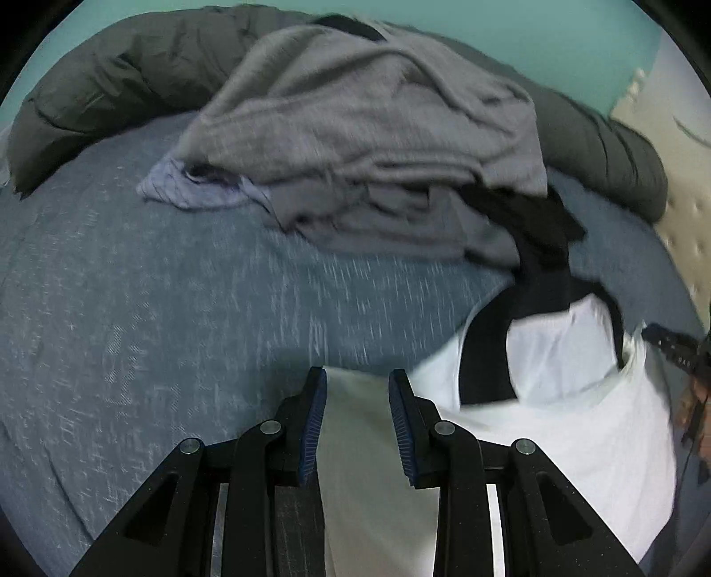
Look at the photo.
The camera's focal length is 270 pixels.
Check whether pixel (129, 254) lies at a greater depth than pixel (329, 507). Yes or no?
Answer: yes
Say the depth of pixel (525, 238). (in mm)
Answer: 210 mm
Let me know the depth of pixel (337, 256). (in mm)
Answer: 181 mm
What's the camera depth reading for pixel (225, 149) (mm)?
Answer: 164 mm
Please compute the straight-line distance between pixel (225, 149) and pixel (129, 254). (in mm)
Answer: 107 mm
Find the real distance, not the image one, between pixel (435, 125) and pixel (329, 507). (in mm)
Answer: 285 mm
